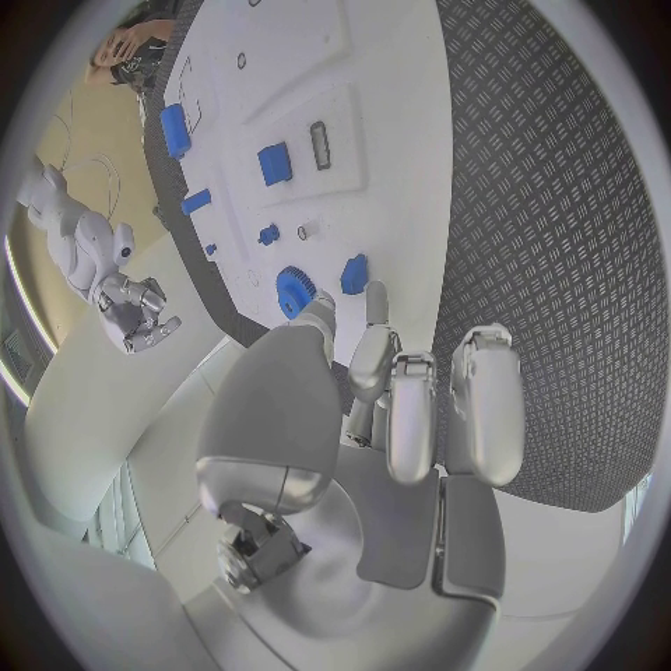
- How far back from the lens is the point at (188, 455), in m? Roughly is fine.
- approx. 0.84 m
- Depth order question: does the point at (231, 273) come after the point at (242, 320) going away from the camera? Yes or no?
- no
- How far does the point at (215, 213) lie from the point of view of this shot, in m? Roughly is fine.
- approx. 0.20 m
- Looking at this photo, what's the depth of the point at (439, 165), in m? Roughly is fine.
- approx. 0.08 m
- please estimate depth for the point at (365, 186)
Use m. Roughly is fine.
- approx. 0.11 m
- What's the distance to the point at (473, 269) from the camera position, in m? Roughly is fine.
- approx. 0.10 m
